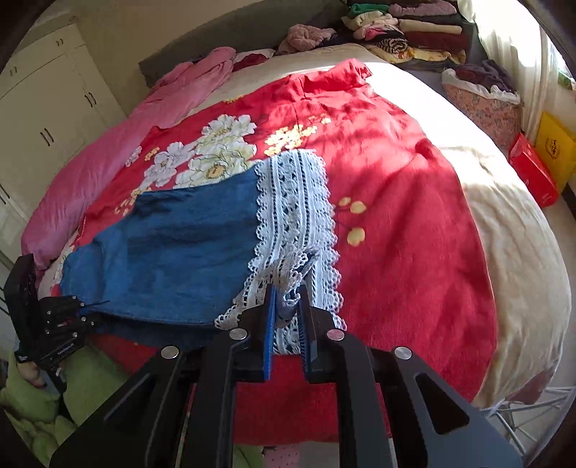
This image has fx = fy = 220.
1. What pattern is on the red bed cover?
Large pale flowers
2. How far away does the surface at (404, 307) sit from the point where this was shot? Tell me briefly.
In camera coordinates, the surface at (404, 307) has a depth of 13.7 cm.
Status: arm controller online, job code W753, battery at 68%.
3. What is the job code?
The job code is W753.
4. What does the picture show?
A black gripper reaches over a bed with a red floral cover, holding part of a dark blue garment with white lacy trim, with folded clothes stacked in the background.
